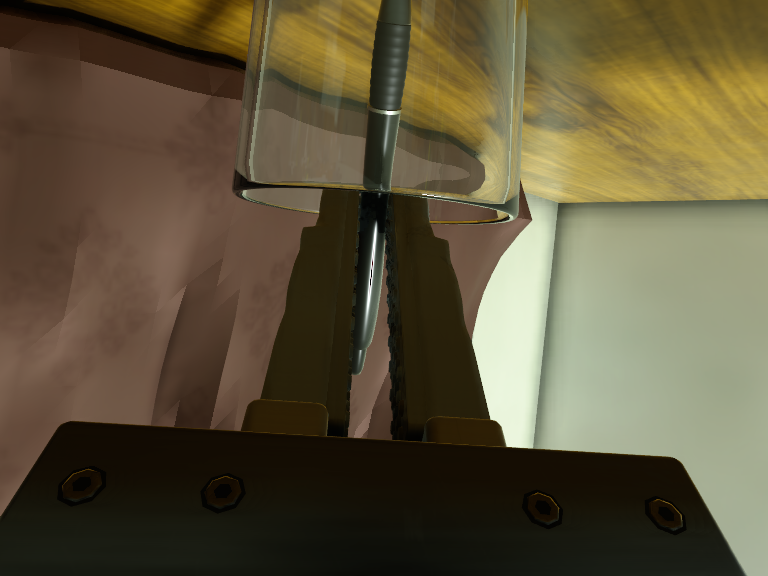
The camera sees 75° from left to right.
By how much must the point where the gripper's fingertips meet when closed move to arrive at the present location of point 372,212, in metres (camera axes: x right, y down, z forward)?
(0.000, 0.005, -0.008)

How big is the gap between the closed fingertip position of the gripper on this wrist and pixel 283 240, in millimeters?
155

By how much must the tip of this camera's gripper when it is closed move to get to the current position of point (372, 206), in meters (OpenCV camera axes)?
(0.000, 0.003, -0.009)

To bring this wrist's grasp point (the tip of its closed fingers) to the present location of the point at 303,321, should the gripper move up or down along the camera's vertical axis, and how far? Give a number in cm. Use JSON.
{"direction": "down", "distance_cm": 3.6}

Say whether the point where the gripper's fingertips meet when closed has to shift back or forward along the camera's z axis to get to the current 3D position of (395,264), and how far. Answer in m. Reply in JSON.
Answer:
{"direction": "back", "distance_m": 0.042}

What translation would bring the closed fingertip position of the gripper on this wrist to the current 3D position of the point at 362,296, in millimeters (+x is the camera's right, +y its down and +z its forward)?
(-4, 32, 8)

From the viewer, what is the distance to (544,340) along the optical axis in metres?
0.772

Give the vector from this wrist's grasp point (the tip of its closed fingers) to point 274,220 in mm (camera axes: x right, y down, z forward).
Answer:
(-63, -12, 135)

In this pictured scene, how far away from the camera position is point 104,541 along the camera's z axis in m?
0.050

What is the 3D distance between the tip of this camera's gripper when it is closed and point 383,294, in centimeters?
20.6

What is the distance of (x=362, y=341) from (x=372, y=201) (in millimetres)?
56

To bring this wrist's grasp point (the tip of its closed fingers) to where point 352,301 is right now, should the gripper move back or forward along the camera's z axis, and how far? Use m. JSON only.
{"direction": "back", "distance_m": 0.060}

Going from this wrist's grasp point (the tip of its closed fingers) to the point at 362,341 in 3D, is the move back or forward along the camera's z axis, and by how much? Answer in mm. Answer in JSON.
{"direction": "forward", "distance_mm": 20}

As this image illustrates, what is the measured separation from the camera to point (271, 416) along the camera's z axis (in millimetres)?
74

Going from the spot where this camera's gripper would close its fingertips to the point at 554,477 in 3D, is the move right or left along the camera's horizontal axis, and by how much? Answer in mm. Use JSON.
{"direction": "right", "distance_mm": 25}

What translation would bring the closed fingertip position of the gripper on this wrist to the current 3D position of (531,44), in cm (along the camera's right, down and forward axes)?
(7.3, -8.6, 6.9)

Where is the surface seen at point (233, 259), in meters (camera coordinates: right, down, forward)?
(-0.086, -0.016, 0.286)

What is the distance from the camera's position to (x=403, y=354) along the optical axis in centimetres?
9.4
